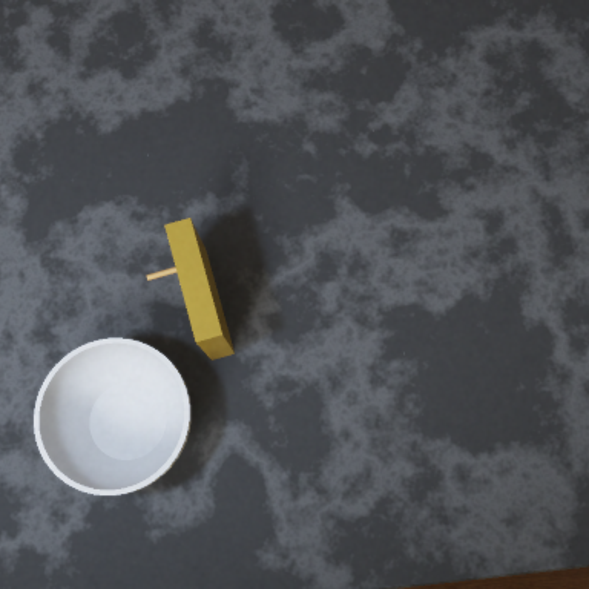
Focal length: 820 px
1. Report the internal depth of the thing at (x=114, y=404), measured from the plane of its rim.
2.3 inches
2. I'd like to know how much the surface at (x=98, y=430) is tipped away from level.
1 degree
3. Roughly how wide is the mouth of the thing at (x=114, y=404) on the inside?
4.8 inches
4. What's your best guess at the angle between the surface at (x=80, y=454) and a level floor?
55 degrees
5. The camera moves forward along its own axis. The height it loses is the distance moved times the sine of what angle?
77 degrees
